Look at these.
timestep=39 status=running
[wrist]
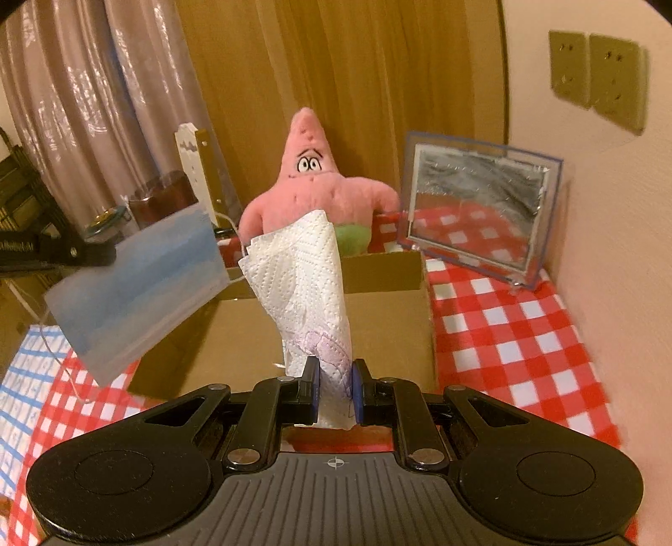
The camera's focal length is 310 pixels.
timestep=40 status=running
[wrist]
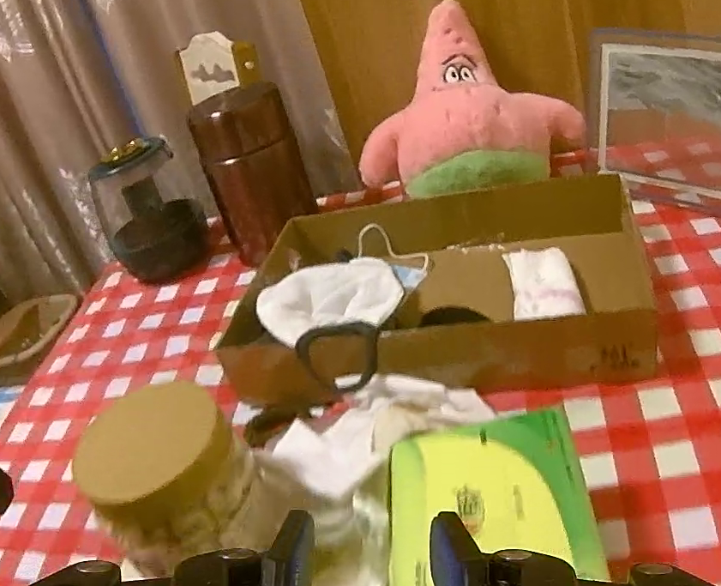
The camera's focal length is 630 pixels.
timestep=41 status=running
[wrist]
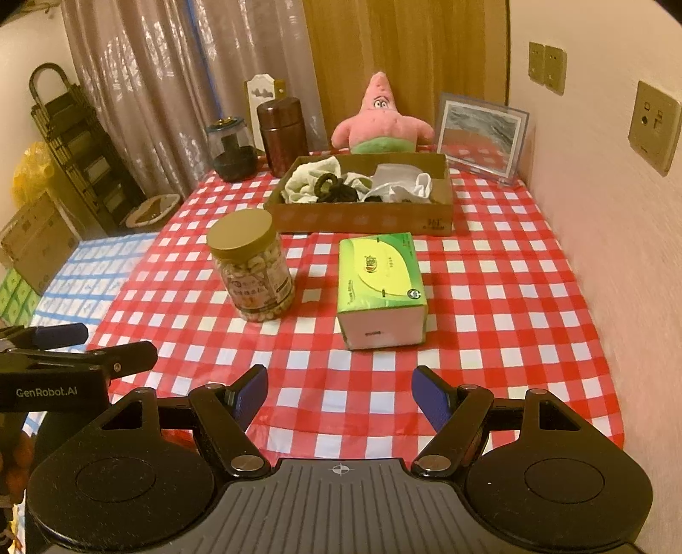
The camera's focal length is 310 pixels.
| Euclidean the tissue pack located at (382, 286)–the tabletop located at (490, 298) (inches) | 7.2 |
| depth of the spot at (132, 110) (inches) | 59.4 |
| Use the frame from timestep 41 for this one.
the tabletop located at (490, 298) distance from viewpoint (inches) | 16.6 |
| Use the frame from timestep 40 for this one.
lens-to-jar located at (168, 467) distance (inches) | 12.0 |
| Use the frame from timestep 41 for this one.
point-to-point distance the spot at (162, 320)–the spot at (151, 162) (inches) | 78.3 |
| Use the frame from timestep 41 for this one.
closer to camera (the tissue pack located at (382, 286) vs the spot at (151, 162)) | tissue pack located at (382, 286) |
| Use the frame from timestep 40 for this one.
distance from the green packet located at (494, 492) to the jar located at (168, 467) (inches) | 6.4 |
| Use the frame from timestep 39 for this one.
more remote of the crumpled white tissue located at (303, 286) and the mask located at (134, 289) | mask |
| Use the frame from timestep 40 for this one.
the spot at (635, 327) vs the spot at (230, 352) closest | spot at (635, 327) |
